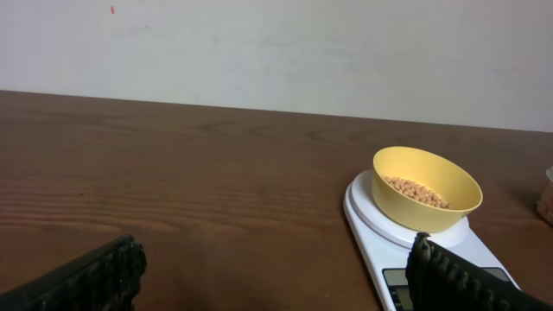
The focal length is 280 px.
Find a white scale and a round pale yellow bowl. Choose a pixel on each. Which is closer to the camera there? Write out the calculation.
White scale: pixel (384, 238), depth ≈ 30.2 cm
Round pale yellow bowl: pixel (409, 163), depth ≈ 36.9 cm
Depths: 30.2 < 36.9
Answer: white scale
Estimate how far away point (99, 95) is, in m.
0.559
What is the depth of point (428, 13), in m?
0.560
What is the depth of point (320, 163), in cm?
46.5
